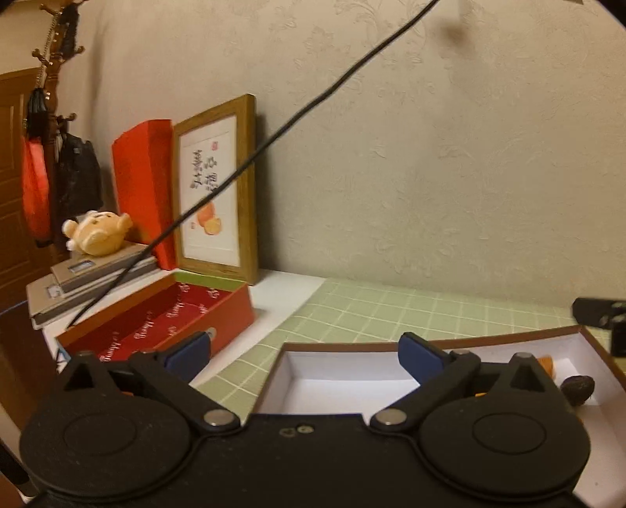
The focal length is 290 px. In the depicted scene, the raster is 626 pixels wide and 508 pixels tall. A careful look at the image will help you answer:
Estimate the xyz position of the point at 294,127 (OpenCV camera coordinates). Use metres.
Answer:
(-0.024, -0.241, 0.469)

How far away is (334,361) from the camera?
26.6 centimetres

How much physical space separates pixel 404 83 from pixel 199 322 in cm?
42.6

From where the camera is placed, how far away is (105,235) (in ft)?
1.913

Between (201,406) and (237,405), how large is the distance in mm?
217

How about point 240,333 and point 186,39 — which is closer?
point 240,333

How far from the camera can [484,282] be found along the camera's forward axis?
1.284 feet

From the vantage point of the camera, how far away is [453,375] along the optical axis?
77 mm

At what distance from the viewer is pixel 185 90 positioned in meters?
0.569

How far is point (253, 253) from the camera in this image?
51.6 centimetres

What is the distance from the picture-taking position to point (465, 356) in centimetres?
8.9

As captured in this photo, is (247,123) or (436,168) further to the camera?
(247,123)

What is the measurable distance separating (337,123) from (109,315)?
0.462m

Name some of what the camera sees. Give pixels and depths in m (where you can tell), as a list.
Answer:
- dark wrinkled fruit (578, 389)
- white-lined tray (352, 381): 0.269 m
- red box (164, 324): 0.410 m

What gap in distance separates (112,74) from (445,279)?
4.089ft

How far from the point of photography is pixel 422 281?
1.471 ft

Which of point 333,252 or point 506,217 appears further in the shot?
point 333,252

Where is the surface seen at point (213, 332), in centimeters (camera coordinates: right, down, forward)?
(-11.2, 8.0, 32.6)
